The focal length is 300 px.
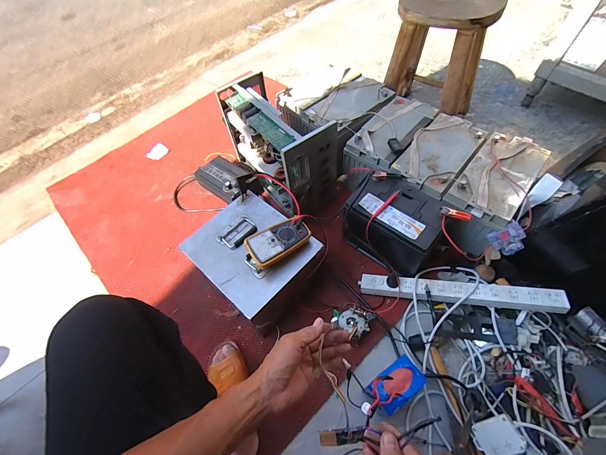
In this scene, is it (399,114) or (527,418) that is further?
(399,114)

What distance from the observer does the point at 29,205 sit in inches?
47.74

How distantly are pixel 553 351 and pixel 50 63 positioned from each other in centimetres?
273.3

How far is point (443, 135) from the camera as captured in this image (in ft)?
3.026

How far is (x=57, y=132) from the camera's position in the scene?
150.0 centimetres

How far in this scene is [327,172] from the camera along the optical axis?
0.939 metres

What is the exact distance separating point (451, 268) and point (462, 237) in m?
0.097

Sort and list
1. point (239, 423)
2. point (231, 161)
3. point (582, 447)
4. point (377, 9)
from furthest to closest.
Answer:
point (377, 9) > point (231, 161) > point (582, 447) > point (239, 423)

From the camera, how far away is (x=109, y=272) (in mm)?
975

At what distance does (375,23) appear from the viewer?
6.097ft

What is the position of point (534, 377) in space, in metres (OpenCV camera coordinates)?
(0.519, 0.336, 0.661)

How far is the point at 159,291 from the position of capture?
920mm

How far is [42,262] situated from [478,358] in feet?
4.929

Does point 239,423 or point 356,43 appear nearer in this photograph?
point 239,423

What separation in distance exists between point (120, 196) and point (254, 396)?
1.051 m

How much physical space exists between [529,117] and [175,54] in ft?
6.618

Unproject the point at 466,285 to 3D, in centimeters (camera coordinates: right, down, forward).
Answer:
(43.5, 15.5, 78.5)

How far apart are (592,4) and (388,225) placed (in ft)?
3.594

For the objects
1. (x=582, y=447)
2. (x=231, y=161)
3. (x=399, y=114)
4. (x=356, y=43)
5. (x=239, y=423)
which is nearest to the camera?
(x=239, y=423)

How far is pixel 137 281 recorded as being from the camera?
94.8 cm

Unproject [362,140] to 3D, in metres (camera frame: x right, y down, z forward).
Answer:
(0.186, -0.271, 0.922)

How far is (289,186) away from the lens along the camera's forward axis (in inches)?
34.72

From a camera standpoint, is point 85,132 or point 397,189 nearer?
point 397,189
